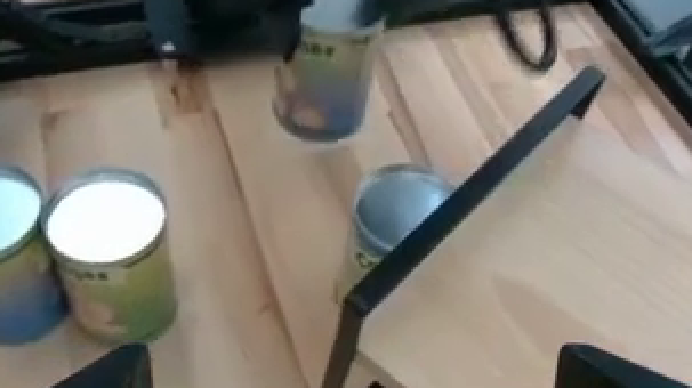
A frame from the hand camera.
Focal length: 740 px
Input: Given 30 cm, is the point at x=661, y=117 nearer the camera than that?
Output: nope
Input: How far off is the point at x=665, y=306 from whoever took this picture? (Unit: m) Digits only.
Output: 0.345
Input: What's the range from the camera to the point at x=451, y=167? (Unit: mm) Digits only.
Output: 589
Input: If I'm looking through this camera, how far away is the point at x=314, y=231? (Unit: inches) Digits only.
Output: 21.0
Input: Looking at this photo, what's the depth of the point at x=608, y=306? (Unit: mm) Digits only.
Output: 341
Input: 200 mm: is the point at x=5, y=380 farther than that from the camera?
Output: yep
